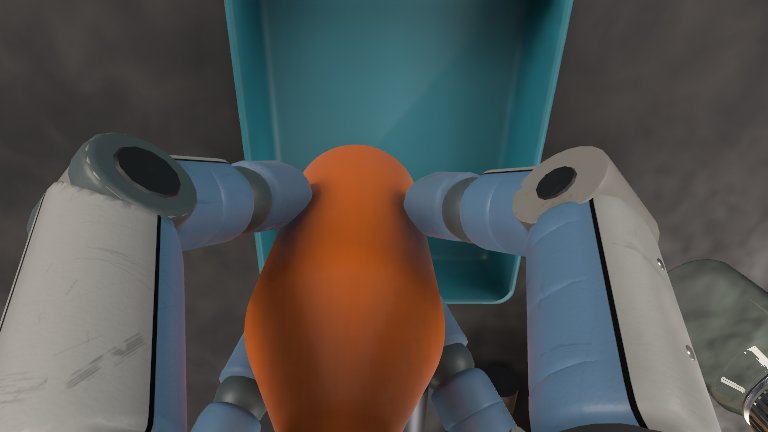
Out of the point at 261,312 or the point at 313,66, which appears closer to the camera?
the point at 261,312

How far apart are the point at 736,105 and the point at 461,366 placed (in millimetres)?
248

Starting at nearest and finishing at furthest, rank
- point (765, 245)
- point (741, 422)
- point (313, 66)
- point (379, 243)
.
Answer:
1. point (379, 243)
2. point (313, 66)
3. point (765, 245)
4. point (741, 422)

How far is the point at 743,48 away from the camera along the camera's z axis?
9.43 inches

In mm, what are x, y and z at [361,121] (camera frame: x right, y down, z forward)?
(-13, -56, 249)

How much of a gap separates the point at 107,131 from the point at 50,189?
0.216m

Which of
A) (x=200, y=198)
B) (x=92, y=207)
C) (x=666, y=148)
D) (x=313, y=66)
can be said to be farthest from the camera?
(x=666, y=148)

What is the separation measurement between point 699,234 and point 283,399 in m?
0.320

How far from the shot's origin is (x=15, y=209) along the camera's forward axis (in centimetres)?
27.3

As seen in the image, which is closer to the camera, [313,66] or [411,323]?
[411,323]

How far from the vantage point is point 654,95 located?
0.821 ft

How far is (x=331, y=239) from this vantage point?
11.0 cm

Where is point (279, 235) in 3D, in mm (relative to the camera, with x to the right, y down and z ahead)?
(-33, 6, 132)

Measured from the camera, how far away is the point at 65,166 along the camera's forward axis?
0.261m

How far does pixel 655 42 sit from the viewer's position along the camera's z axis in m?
0.237

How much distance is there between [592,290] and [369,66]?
20.1 centimetres

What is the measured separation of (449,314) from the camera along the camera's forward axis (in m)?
0.155

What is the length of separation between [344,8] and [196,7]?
0.079 metres

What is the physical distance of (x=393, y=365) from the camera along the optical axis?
92mm

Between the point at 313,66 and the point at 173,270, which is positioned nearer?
the point at 173,270

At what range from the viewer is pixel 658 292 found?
0.199 ft

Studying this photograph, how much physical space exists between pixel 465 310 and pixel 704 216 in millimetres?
176

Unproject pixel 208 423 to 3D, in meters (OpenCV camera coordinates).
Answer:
(-0.056, 0.067, 0.135)
